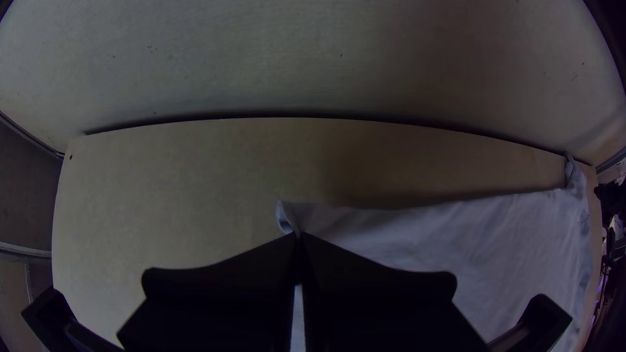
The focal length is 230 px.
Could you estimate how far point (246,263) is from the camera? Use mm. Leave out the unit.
62
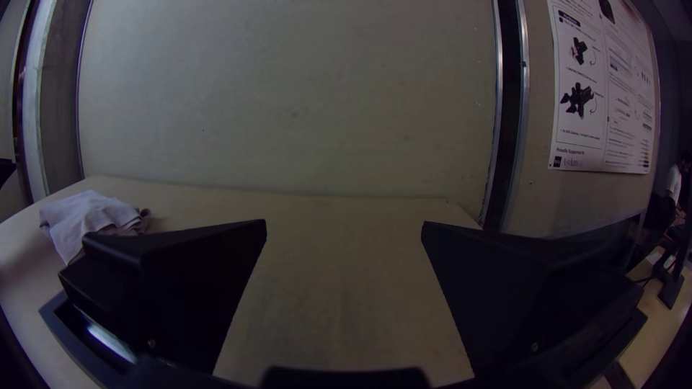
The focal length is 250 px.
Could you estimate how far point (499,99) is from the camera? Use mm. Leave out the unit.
512
